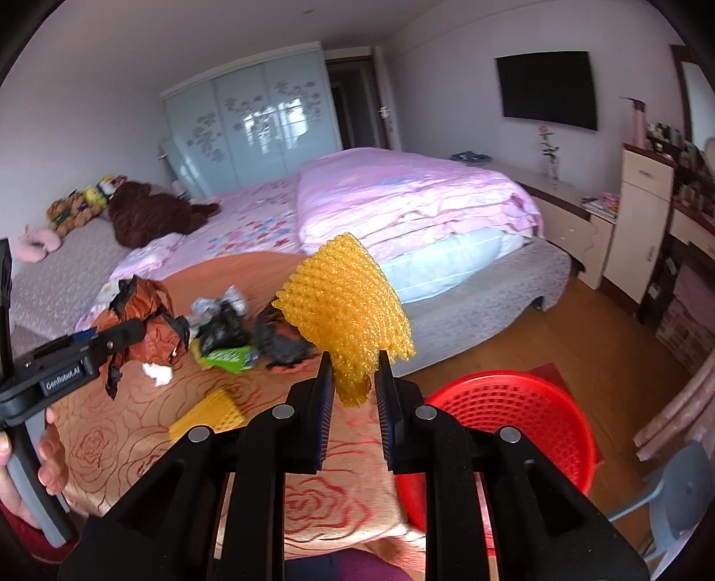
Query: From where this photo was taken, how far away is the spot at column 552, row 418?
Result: Around 23.4 cm.
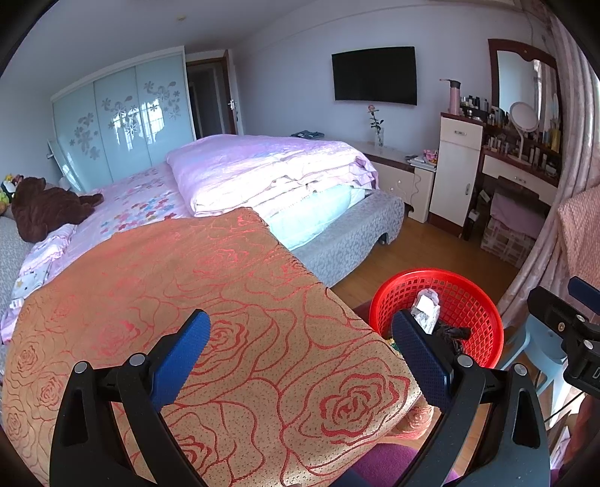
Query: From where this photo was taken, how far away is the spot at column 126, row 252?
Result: Around 35.1 cm.
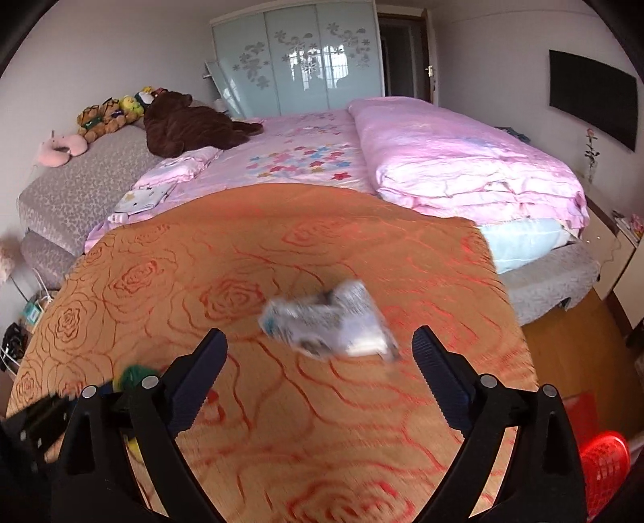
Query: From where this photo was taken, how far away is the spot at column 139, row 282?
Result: Around 23.5 cm.
